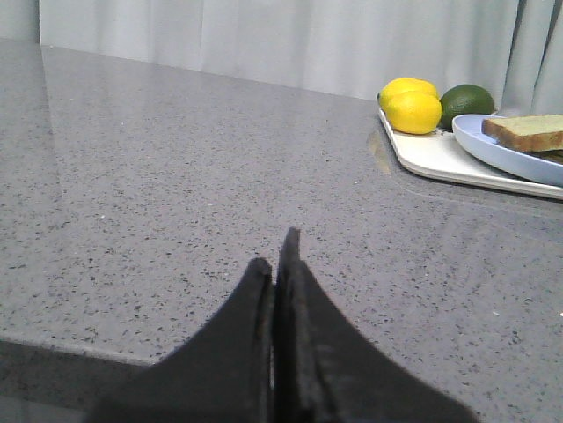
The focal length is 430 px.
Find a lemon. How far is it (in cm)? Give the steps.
Position in the image: (413, 112)
Opposite edges: (387, 107), (440, 117)
Span in the image = √((440 − 387)² + (117 − 107)²) = 54 px
Physical span ≈ 6.6 cm
Distance = focal length × physical span ÷ span in the image = 430 × 6.6 ÷ 54 = 52.6 cm
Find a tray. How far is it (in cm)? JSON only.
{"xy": [435, 156], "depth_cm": 50.1}
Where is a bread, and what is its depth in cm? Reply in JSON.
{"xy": [538, 132], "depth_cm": 44.9}
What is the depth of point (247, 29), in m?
0.722
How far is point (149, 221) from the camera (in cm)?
29.4
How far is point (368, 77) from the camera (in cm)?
74.3
